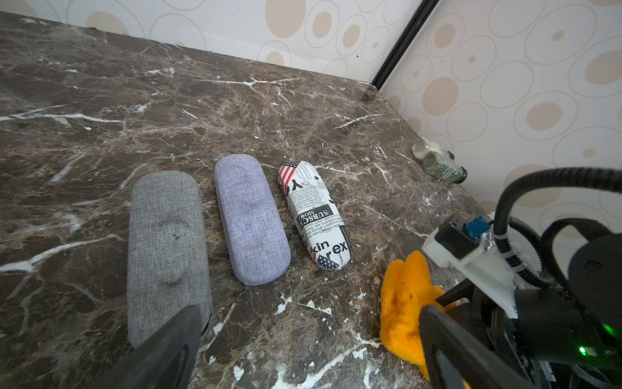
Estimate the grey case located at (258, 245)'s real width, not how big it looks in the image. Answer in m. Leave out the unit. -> 0.060
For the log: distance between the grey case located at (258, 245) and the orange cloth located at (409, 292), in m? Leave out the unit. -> 0.186
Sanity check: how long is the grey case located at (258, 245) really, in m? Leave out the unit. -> 0.155
